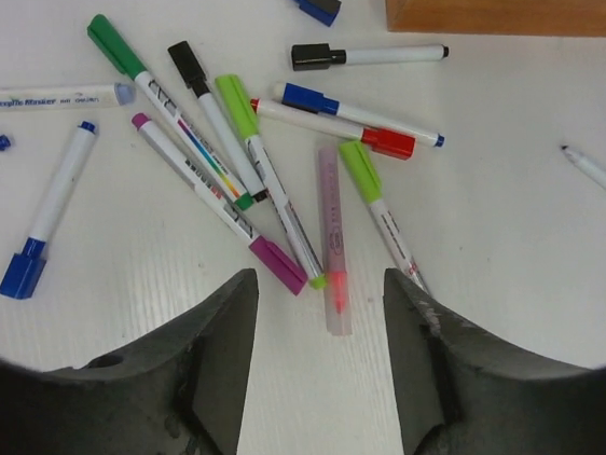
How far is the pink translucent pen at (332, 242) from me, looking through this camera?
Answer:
0.253 m
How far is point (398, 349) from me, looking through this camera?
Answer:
0.116 m
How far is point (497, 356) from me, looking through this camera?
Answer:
0.073 m
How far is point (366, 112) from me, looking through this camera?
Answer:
0.260 m
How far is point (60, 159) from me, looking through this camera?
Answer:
0.247 m
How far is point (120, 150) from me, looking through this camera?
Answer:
0.251 m
